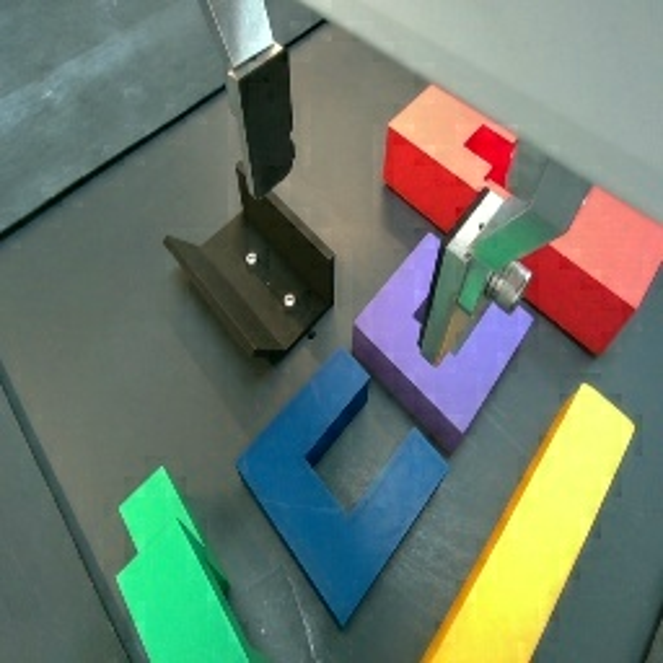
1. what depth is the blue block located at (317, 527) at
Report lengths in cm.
24.6
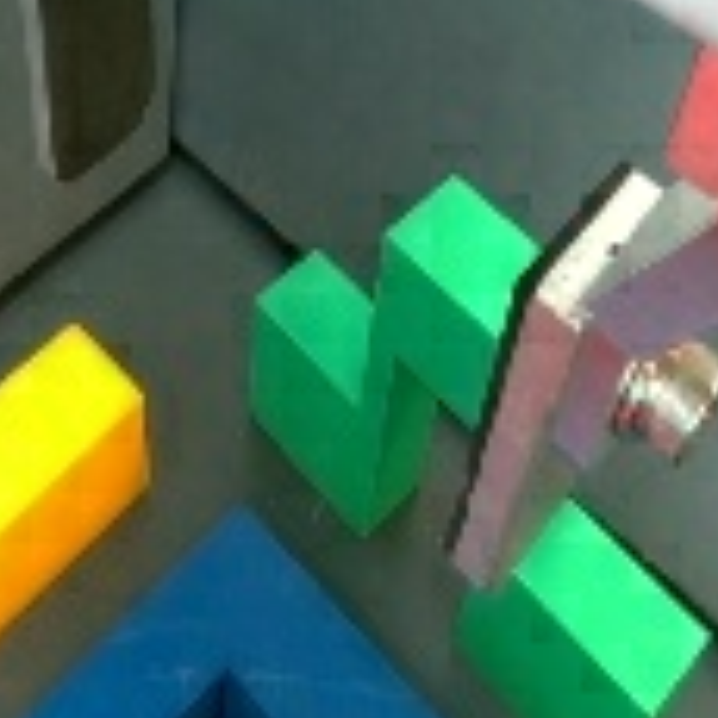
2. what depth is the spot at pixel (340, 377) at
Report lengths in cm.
32.3
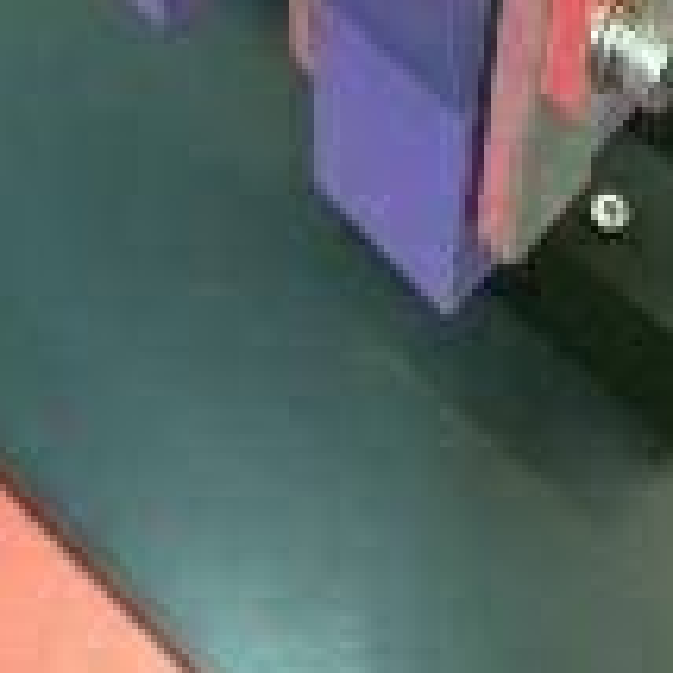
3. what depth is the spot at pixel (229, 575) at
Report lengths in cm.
28.2
